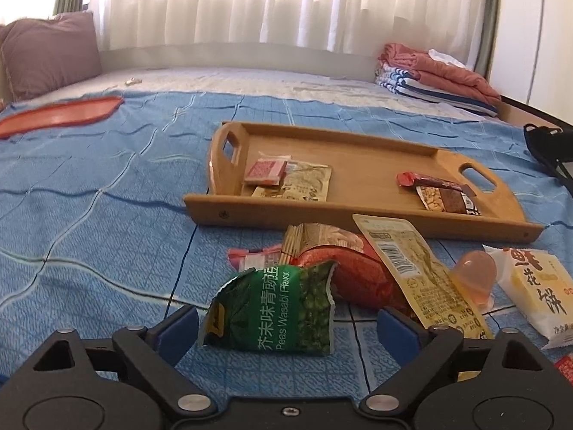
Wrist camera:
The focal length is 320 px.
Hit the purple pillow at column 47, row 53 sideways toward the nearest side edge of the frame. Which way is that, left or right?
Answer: left
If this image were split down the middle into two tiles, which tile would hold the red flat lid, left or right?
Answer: left
